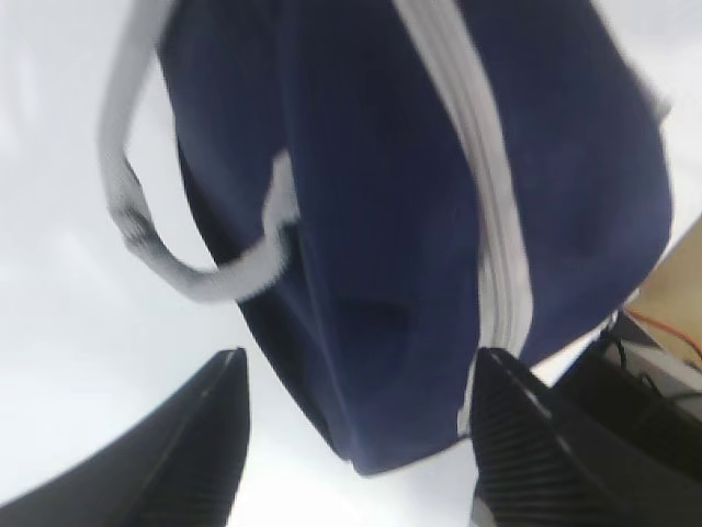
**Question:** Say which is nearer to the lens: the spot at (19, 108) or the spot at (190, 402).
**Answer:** The spot at (190, 402).

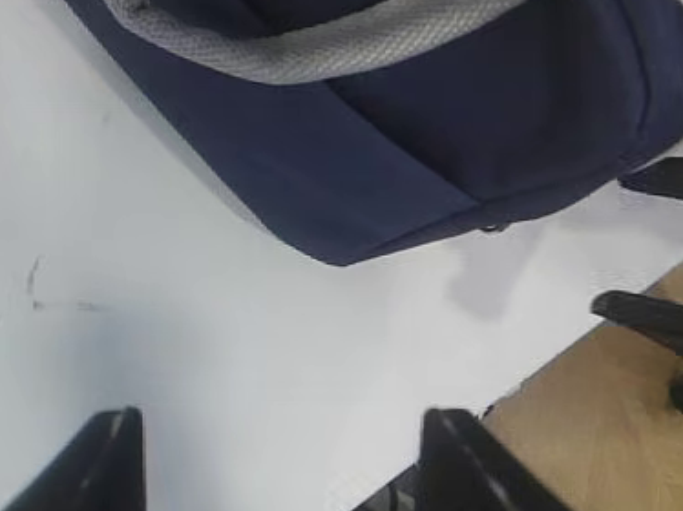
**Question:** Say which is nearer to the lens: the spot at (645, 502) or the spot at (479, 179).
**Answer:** The spot at (479, 179).

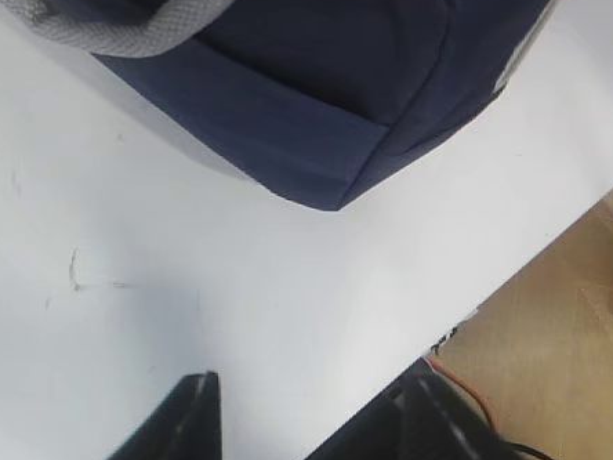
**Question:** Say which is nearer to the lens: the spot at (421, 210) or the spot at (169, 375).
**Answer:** The spot at (169, 375).

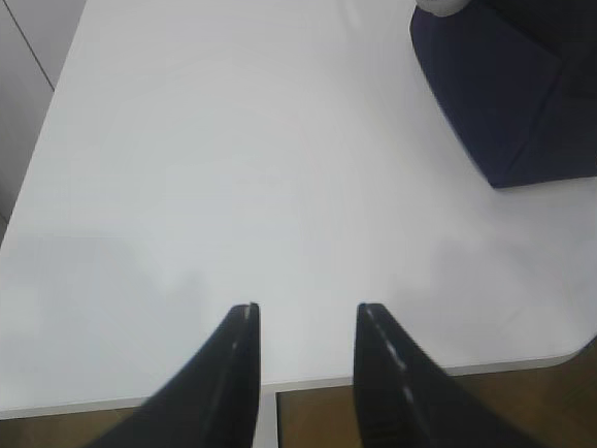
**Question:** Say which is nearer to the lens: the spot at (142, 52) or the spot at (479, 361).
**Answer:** The spot at (479, 361).

